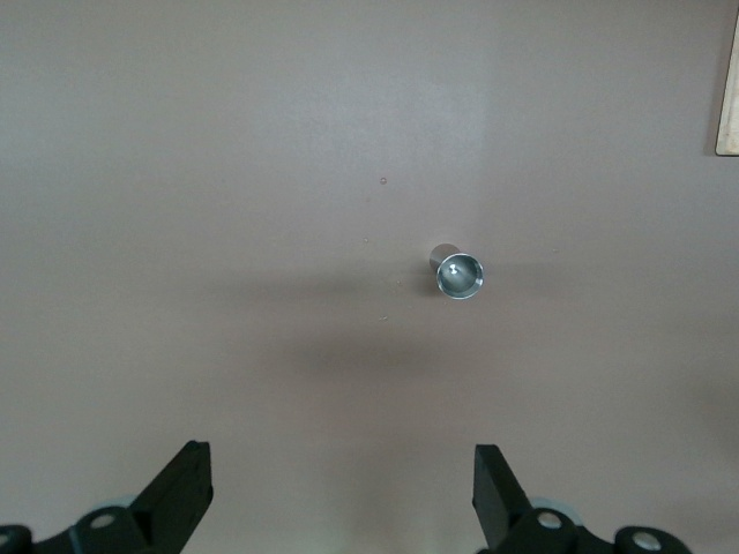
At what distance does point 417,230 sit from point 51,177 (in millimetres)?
457

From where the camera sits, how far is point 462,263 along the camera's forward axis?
0.474m

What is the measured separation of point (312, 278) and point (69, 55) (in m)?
0.382

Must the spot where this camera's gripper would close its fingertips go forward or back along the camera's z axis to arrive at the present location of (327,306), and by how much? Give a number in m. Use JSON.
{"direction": "forward", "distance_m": 0.418}

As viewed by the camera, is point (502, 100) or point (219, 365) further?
point (219, 365)

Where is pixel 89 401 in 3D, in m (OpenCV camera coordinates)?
(-0.392, 0.165, 0.611)

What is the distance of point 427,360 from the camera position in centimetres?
59.9

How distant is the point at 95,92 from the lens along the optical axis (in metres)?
0.525

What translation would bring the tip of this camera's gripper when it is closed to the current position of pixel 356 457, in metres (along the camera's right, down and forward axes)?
(-0.014, 0.186, 0.466)

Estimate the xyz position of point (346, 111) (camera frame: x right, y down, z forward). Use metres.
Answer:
(-0.032, -0.202, 0.529)

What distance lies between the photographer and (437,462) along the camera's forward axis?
63.2 centimetres

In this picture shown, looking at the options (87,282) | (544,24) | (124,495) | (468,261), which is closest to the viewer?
(468,261)

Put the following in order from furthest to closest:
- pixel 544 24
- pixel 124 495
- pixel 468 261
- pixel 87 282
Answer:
pixel 124 495 > pixel 87 282 > pixel 544 24 > pixel 468 261

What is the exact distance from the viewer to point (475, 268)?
1.529 feet

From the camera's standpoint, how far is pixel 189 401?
0.611 m

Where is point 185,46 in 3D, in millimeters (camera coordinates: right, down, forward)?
(-218, -273, 514)

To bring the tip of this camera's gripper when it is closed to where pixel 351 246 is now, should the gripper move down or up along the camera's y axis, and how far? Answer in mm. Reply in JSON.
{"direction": "up", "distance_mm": 107}

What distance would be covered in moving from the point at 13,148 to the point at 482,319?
2.028 ft

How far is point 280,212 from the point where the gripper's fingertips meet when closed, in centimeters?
43.1

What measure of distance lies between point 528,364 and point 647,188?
0.265 m

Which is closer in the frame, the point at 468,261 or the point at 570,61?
the point at 468,261

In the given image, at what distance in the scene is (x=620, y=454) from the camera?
62.8 cm

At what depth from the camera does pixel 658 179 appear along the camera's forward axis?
545 millimetres

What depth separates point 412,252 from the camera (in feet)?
1.858

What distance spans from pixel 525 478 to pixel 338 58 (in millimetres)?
612

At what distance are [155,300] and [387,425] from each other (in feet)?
1.156

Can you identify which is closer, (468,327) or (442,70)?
(442,70)
